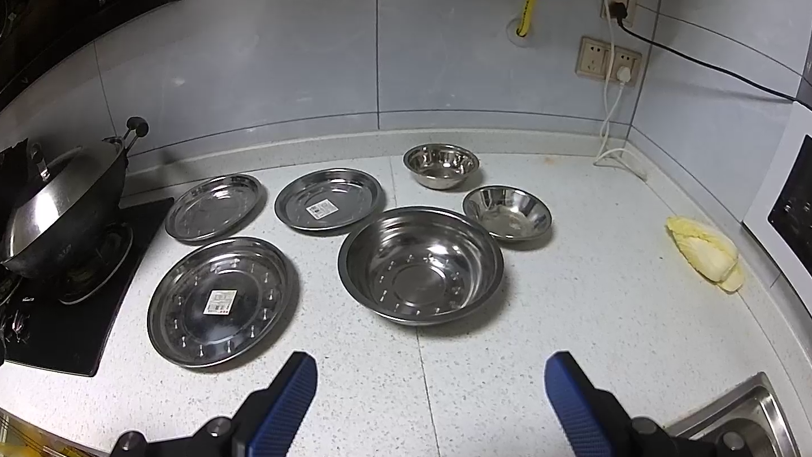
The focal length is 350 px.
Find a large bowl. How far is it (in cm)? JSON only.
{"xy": [421, 264], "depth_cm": 44.4}
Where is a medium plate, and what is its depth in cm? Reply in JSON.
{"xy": [216, 207], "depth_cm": 52.7}
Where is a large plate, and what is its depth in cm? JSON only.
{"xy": [223, 303], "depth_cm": 37.9}
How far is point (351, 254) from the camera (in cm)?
39.7
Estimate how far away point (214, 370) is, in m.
0.313
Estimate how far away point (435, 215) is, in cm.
44.6
